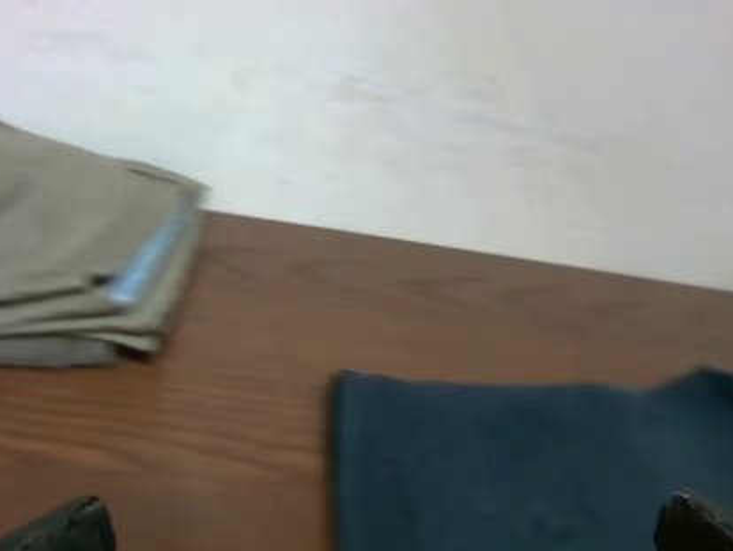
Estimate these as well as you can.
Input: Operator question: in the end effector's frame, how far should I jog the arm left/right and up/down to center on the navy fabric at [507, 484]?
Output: right by 7.0cm, down by 16.0cm
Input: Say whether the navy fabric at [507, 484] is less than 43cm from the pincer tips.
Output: yep
